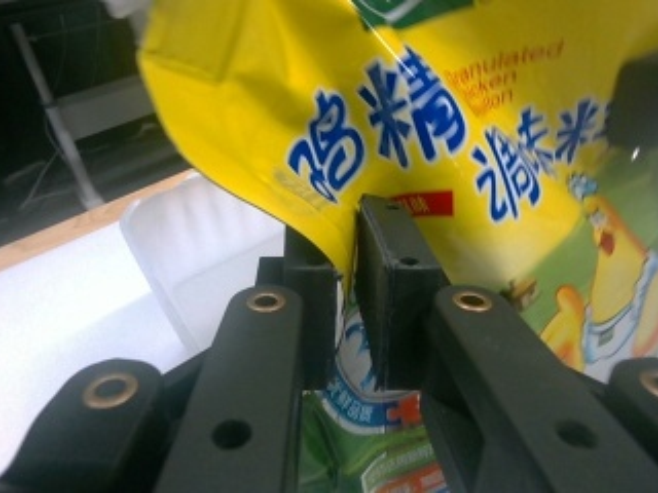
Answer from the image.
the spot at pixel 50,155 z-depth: 1.515 m
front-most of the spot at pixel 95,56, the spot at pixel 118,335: the spot at pixel 118,335
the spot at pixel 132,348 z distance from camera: 0.262 m
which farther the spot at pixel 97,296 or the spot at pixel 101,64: the spot at pixel 101,64
